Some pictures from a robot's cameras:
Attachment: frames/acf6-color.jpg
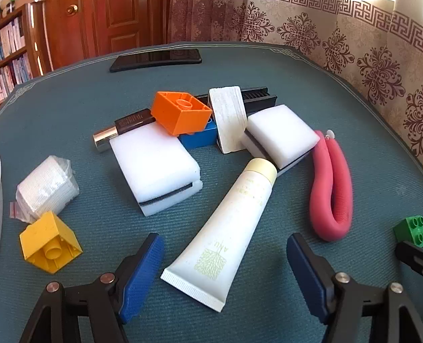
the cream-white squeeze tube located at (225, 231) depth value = 4.3 inches
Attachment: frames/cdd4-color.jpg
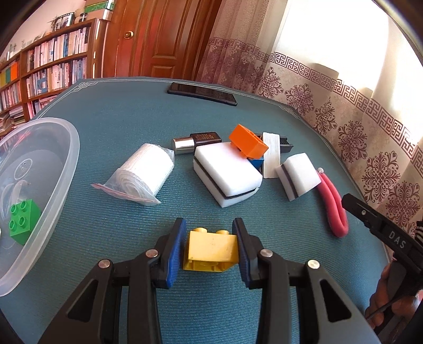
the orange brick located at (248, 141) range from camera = 5.9 inches
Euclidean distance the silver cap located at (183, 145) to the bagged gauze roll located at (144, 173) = 2.8 inches
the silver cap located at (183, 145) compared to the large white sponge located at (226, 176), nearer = the large white sponge
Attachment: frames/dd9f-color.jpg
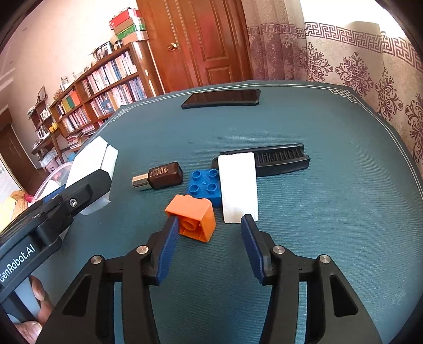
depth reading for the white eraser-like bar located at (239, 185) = 5.0 inches
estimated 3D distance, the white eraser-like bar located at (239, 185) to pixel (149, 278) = 3.7 inches
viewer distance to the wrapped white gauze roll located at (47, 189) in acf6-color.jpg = 4.1 inches
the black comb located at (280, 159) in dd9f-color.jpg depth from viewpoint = 5.8 inches
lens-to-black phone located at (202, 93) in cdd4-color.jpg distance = 13.1 inches
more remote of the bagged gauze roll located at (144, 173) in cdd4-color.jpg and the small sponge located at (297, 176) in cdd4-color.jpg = the small sponge
